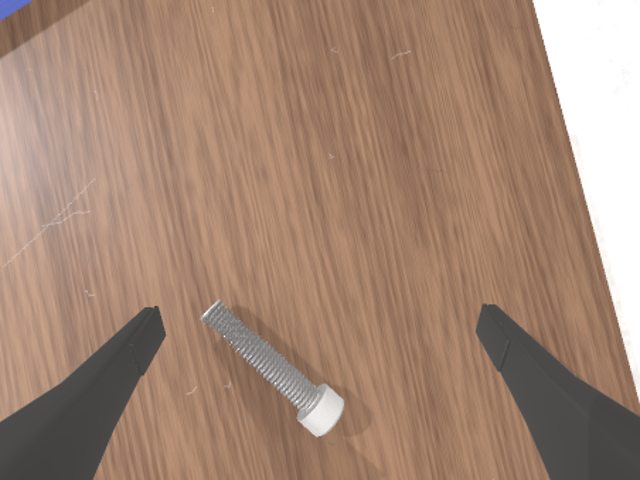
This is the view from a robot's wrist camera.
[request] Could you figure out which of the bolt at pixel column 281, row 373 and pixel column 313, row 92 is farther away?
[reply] pixel column 313, row 92
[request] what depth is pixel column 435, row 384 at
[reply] 14.0 cm
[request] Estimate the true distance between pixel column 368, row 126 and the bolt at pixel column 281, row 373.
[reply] 10.1 cm
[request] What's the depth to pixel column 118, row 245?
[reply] 13.2 cm
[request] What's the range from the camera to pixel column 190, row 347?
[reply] 13.1 cm
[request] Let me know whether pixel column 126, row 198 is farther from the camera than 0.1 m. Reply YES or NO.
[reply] YES
